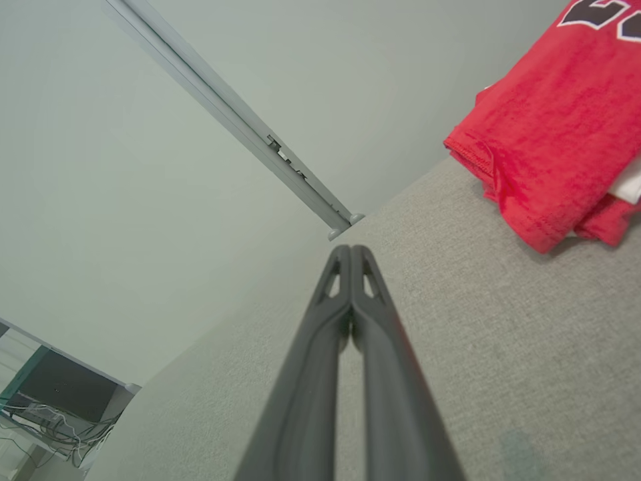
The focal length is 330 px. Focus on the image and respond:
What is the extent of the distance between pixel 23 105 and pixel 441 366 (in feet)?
3.065

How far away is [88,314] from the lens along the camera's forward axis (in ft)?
3.492

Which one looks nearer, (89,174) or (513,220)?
(513,220)

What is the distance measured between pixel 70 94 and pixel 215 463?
2.469 ft

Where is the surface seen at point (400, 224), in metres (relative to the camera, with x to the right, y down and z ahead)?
(0.091, -0.018, 0.363)

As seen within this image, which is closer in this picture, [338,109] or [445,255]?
[445,255]

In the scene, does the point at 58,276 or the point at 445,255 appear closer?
the point at 445,255

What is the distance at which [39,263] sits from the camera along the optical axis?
96.0 cm

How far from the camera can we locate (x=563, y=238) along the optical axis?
19.6 centimetres

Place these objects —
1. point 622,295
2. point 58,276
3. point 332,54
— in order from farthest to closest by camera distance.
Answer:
point 58,276
point 332,54
point 622,295

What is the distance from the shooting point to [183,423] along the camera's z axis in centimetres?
41.0

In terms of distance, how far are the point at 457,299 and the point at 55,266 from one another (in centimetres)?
110.7

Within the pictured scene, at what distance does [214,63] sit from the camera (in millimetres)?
640

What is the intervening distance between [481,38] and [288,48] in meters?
0.354

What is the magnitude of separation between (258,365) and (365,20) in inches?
23.04

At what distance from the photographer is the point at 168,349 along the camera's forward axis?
112.6 centimetres

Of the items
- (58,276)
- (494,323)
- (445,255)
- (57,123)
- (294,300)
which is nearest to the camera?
(494,323)

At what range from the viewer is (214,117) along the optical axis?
0.693 meters

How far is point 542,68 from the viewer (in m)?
0.221

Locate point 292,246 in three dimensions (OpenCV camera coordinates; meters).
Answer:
(-0.070, 0.015, 0.853)

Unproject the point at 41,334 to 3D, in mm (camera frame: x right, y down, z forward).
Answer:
(-909, 307, 1138)

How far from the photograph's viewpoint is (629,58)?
174 millimetres

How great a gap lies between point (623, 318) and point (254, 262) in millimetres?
815
